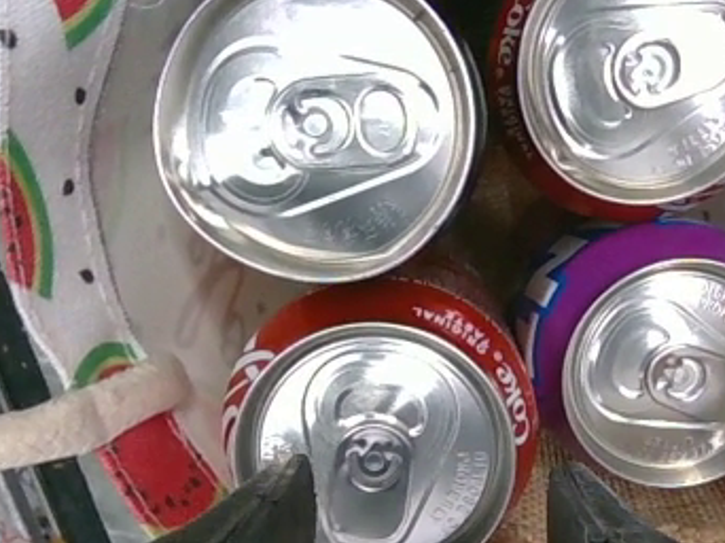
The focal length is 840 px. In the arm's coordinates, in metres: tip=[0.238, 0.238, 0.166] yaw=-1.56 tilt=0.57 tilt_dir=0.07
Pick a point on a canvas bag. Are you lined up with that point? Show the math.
Canvas bag: pixel (34, 230)
Where the gripper would land: (448, 449)
Offset right in the picture ≈ -0.077 m
Offset up in the picture ≈ 0.039 m
Picture right, in the arm's axes = (cos(yaw), sin(yaw)) = (cos(-1.56), sin(-1.56)) = (0.011, -1.000)
Picture up, in the arm's axes = (-sin(yaw), cos(yaw)) = (1.000, 0.011)
Move = offset right × picture right + offset up × picture up = -0.077 × (0.011, -1.000) + 0.039 × (1.000, 0.011) = (0.038, 0.077) m
New position = tip + move = (0.238, 0.238) + (0.038, 0.077) = (0.276, 0.315) m
Distance to move = √(0.038² + 0.077²) = 0.086 m
Lined up (within 0.02 m)? 0.086 ≥ 0.02, so no
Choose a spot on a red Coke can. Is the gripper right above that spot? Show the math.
Red Coke can: pixel (380, 463)
Where the gripper would land: (448, 449)
Offset right in the picture ≈ -0.012 m
Offset up in the picture ≈ -0.003 m
Picture right, in the arm's axes = (cos(yaw), sin(yaw)) = (cos(-1.56), sin(-1.56)) = (0.011, -1.000)
Picture up, in the arm's axes = (-sin(yaw), cos(yaw)) = (1.000, 0.011)
Move = offset right × picture right + offset up × picture up = -0.012 × (0.011, -1.000) + (-0.003) × (1.000, 0.011) = (-0.003, 0.012) m
New position = tip + move = (0.238, 0.238) + (-0.003, 0.012) = (0.235, 0.250) m
Distance to move = √((-0.003)² + 0.012²) = 0.012 m
Lined up (within 0.02 m)? 0.012 < 0.02, so yes
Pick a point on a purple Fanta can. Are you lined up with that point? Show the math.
Purple Fanta can: pixel (670, 368)
Where the gripper would land: (448, 449)
Offset right in the picture ≈ 0.048 m
Offset up in the picture ≈ 0.006 m
Picture right, in the arm's axes = (cos(yaw), sin(yaw)) = (cos(-1.56), sin(-1.56)) = (0.011, -1.000)
Picture up, in the arm's axes = (-sin(yaw), cos(yaw)) = (1.000, 0.011)
Move = offset right × picture right + offset up × picture up = 0.048 × (0.011, -1.000) + 0.006 × (1.000, 0.011) = (0.007, -0.048) m
New position = tip + move = (0.238, 0.238) + (0.007, -0.048) = (0.245, 0.190) m
Distance to move = √(0.007² + (-0.048)²) = 0.049 m
Lined up (within 0.02 m)? 0.049 ≥ 0.02, so no
